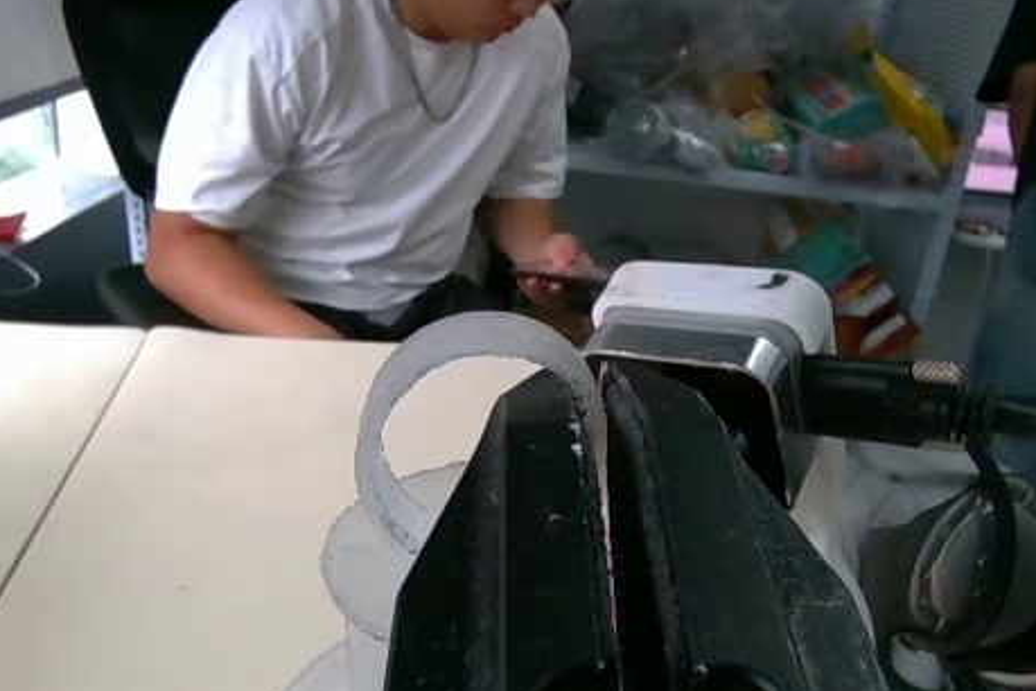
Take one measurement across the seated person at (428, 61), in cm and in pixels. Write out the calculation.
Actual size ≈ 39.8 cm
Edge pixels: (200, 51), (568, 68)
Size in pixels = √((568 − 200)² + (68 − 51)²) = 368 px
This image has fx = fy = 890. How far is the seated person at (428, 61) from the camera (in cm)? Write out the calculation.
Depth = focal length × actual size / size in pixels = 890 × 39.8 / 368 = 96.3 cm
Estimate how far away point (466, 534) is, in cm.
7.1
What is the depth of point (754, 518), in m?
0.07
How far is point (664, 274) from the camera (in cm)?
17.7
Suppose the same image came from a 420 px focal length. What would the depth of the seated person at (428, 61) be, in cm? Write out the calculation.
Depth = focal length × actual size / size in pixels = 420 × 39.8 / 368 = 45.4 cm
